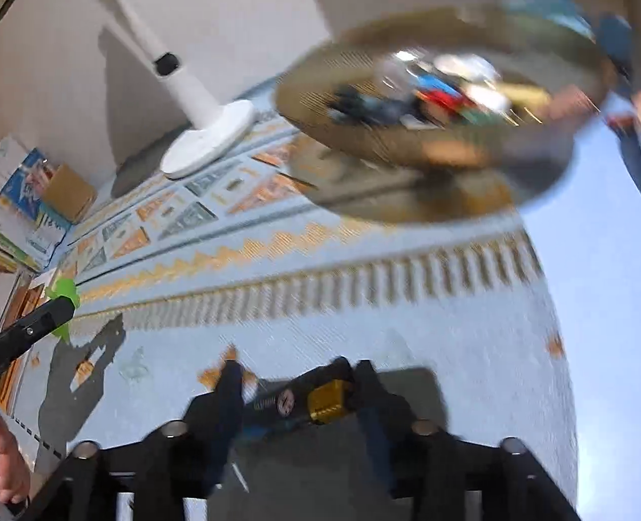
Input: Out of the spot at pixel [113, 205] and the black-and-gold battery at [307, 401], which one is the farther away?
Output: The spot at pixel [113, 205].
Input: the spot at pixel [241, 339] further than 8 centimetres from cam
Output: Yes.
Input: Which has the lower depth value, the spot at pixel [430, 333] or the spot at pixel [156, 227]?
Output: The spot at pixel [430, 333].
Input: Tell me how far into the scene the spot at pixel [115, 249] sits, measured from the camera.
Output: Approximately 34.9 centimetres.
